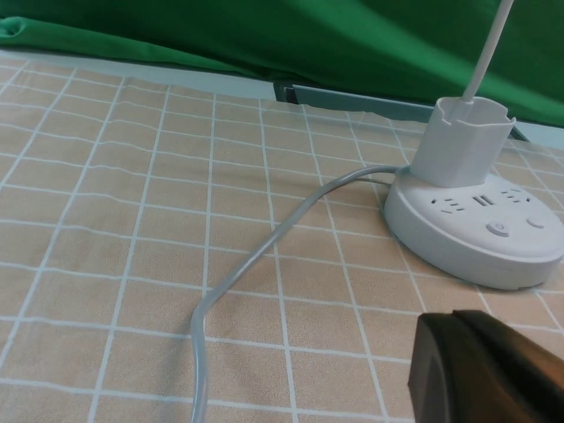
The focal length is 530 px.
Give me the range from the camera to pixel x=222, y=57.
59.0 centimeters
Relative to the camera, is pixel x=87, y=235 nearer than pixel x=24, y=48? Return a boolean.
True
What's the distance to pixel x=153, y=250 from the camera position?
33.5 centimeters
